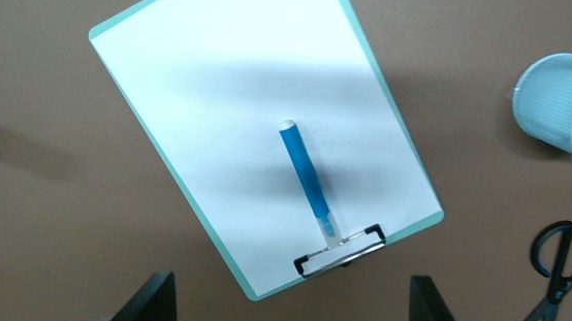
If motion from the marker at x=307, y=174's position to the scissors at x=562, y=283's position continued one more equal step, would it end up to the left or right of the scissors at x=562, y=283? right
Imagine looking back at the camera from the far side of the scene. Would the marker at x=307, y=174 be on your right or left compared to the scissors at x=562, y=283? right
